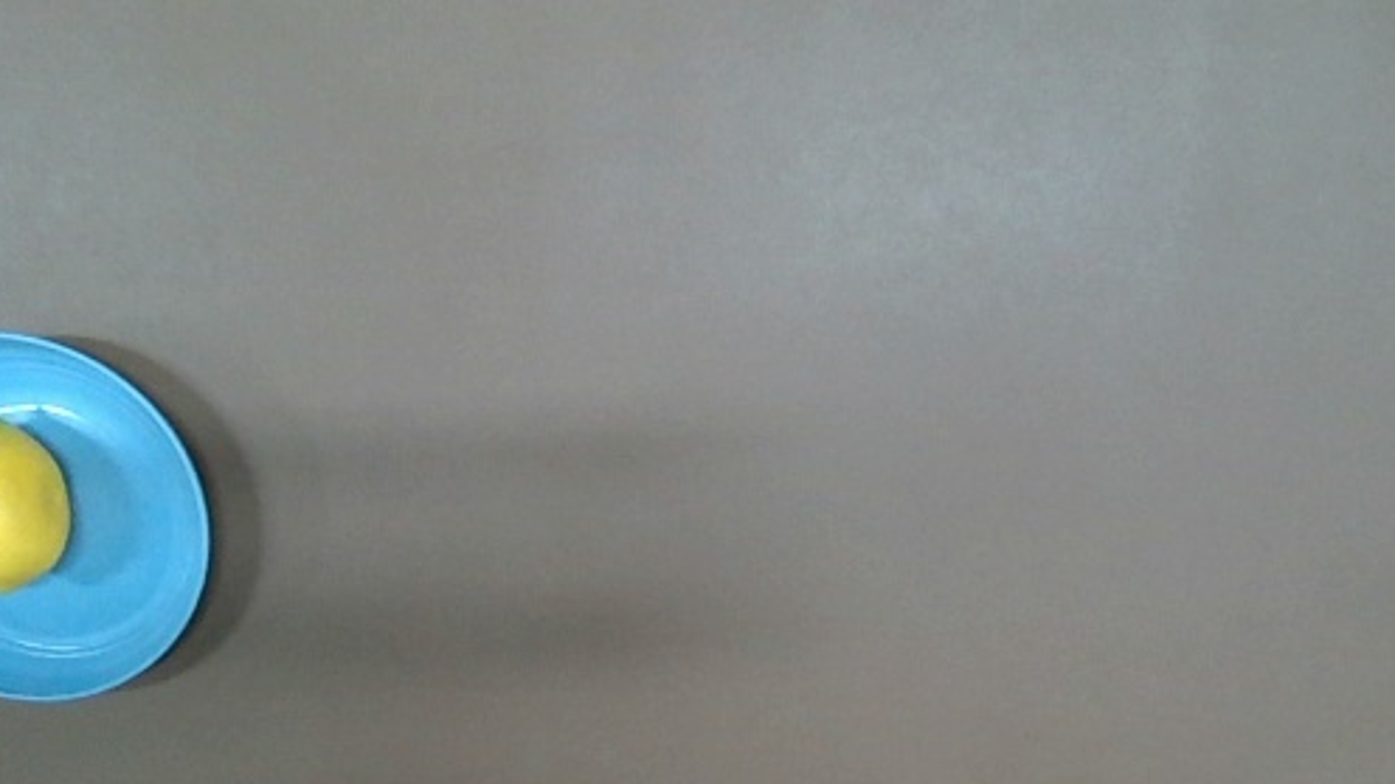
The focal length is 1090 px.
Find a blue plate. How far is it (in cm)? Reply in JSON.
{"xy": [80, 630], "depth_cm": 59.1}
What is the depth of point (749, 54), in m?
0.55
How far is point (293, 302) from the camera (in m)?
0.57
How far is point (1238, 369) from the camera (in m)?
0.58
